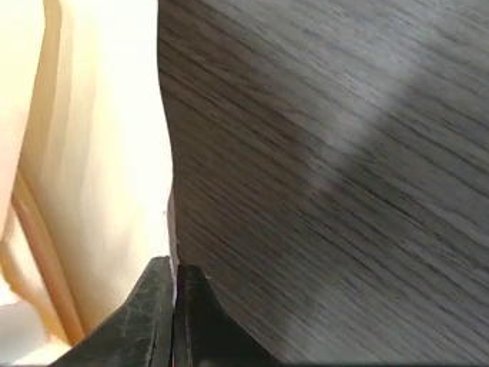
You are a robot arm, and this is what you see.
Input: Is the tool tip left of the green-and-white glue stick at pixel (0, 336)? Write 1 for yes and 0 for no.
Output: 0
